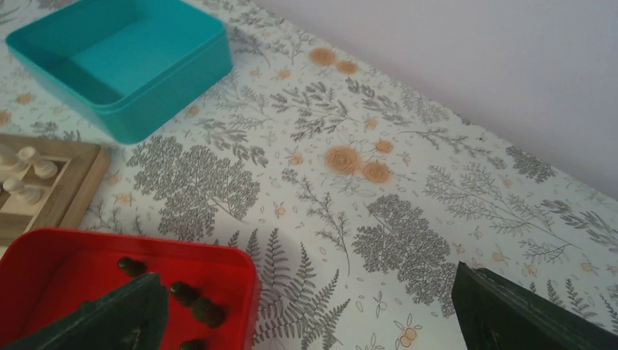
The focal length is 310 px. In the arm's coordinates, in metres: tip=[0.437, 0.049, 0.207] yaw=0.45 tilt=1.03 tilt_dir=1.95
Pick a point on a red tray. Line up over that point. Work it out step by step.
Red tray: at (58, 270)
Spot straight below the gripper: (294, 348)
Error right in the picture: about -0.210 m
Error up in the picture: about 0.056 m
Picture right, in the arm's axes = (cos(yaw), sin(yaw)) = (cos(0.45), sin(0.45)) = (0.900, 0.435)
Picture up, in the arm's axes = (-sin(yaw), cos(yaw)) = (-0.435, 0.900)
Move = error right * picture right + error up * picture up = -0.210 * (0.900, 0.435) + 0.056 * (-0.435, 0.900) = (-0.213, -0.041) m
Goal = tip + move = (0.437, 0.049) + (-0.213, -0.041) = (0.224, 0.008) m
Length of the move = sqrt((-0.213)^2 + (-0.041)^2) = 0.217 m
Lined up before the move (within 0.02 m)? 0.217 >= 0.02, so no
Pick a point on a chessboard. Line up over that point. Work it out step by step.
Chessboard: at (80, 158)
Spot straight below the gripper: (294, 348)
Error right in the picture: about -0.220 m
Error up in the picture: about 0.160 m
Picture right, in the arm's axes = (cos(yaw), sin(yaw)) = (cos(0.45), sin(0.45)) = (0.900, 0.435)
Picture up, in the arm's axes = (-sin(yaw), cos(yaw)) = (-0.435, 0.900)
Move = error right * picture right + error up * picture up = -0.220 * (0.900, 0.435) + 0.160 * (-0.435, 0.900) = (-0.268, 0.048) m
Goal = tip + move = (0.437, 0.049) + (-0.268, 0.048) = (0.169, 0.097) m
Length of the move = sqrt((-0.268)^2 + 0.048^2) = 0.272 m
Lined up before the move (within 0.02 m)? 0.272 >= 0.02, so no
